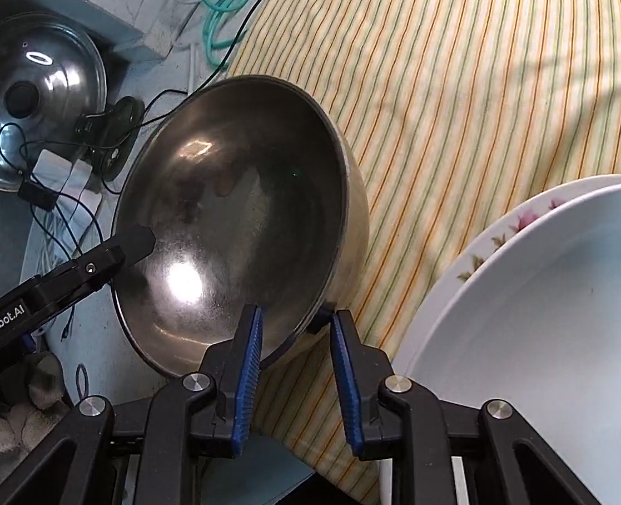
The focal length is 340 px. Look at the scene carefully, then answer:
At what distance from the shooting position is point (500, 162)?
0.477 feet

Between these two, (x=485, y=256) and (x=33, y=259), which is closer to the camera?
(x=485, y=256)

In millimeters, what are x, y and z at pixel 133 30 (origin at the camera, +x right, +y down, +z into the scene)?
(-254, -317, 369)

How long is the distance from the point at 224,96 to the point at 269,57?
0.113m

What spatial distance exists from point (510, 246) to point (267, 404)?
169 mm

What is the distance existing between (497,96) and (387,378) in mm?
153

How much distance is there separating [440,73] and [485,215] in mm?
87

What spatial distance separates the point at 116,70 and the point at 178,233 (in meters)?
0.514

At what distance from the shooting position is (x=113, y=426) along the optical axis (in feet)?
0.208

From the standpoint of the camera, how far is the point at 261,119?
0.159 meters

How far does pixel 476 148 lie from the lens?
155mm

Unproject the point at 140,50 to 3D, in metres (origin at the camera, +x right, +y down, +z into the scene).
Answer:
(-0.250, -0.298, 0.398)

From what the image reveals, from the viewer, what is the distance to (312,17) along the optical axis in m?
0.223

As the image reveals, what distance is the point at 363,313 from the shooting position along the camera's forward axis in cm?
17.6

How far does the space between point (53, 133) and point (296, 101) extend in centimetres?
50.1

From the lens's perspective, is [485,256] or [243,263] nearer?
[485,256]

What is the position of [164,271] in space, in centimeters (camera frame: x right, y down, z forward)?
(-8.3, 1.2, 18.2)

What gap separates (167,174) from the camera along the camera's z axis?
7.19 inches

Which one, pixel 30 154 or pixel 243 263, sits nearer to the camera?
pixel 243 263

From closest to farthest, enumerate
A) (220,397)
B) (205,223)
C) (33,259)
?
(220,397), (205,223), (33,259)

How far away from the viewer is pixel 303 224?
0.523 ft

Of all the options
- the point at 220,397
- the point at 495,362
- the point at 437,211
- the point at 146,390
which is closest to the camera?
the point at 220,397

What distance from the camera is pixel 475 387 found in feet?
0.403
